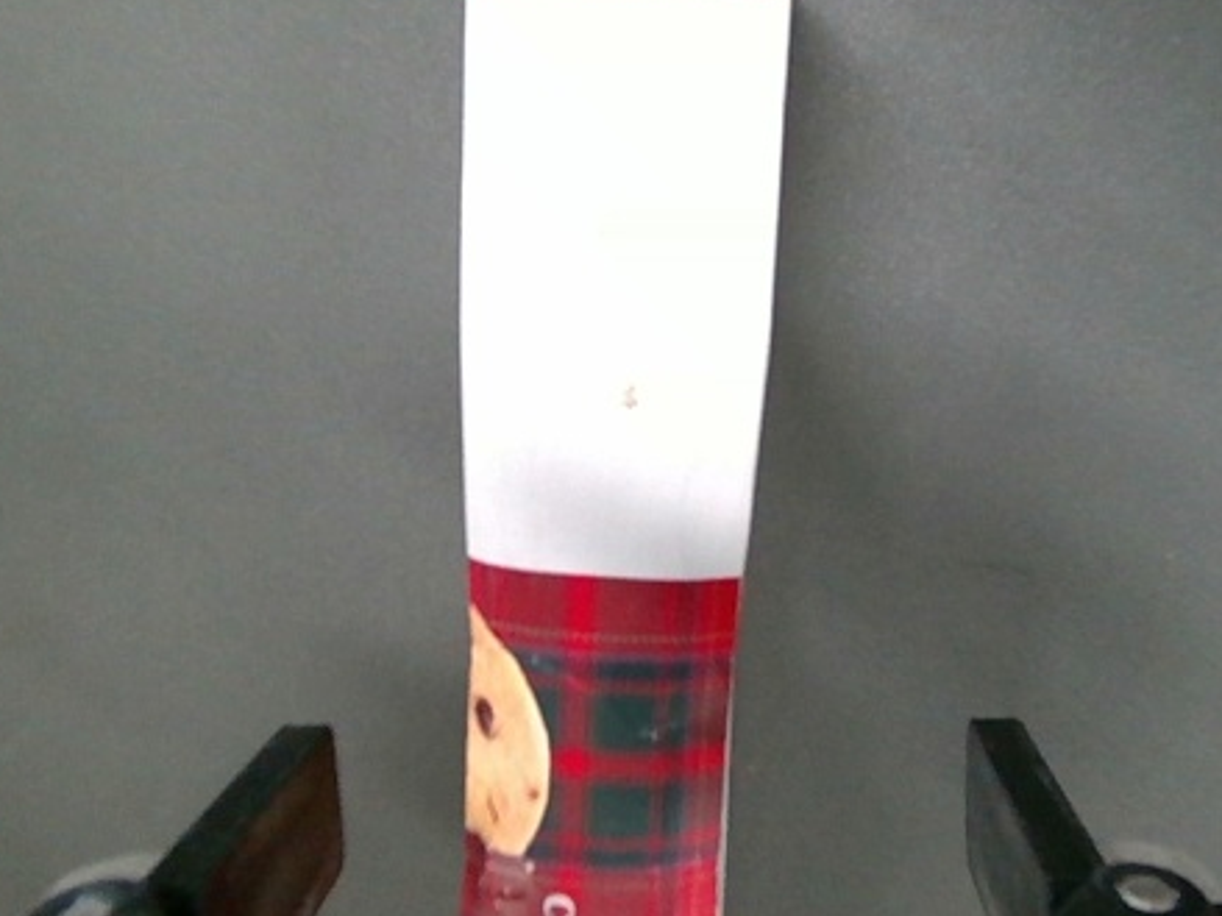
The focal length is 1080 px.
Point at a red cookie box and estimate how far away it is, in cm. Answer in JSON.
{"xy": [630, 254], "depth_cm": 13.4}
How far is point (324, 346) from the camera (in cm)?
22.8
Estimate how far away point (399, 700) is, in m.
0.24
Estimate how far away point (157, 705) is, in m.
0.24
